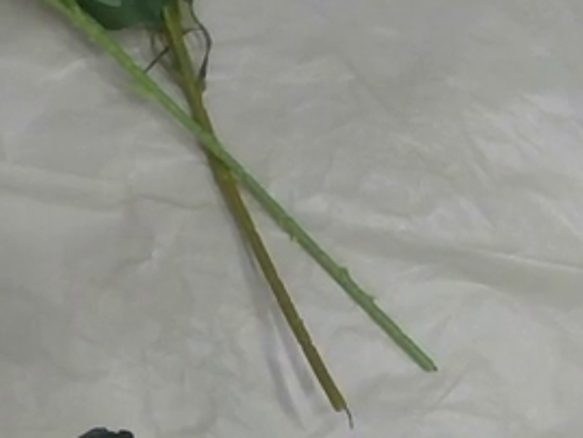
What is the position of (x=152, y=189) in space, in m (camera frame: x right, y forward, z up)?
(-0.060, 0.396, 0.012)

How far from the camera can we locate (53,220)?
384 millimetres

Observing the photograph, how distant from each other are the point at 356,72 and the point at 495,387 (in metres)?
0.17

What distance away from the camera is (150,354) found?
371 millimetres

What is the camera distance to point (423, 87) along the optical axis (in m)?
0.43

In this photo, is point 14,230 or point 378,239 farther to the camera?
point 378,239

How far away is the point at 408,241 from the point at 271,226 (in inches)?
2.58

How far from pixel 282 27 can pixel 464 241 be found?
13.5 centimetres

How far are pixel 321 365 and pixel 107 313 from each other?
0.308ft

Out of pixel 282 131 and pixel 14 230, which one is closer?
pixel 14 230

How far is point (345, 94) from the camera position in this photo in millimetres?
425

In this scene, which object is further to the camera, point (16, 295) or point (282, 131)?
point (282, 131)

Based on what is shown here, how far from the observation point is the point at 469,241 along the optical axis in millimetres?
413

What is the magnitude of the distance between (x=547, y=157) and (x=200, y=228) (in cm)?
17.9

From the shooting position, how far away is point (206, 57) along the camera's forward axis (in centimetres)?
41.5

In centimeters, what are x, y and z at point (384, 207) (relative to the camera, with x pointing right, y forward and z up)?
(4.5, 41.0, 0.5)

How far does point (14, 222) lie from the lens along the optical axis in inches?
15.02

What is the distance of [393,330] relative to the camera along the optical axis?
1.284ft

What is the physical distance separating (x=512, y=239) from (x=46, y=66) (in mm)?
229

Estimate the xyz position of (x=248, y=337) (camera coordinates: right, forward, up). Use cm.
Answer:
(-1.9, 38.1, -5.3)

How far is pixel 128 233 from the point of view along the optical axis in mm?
387
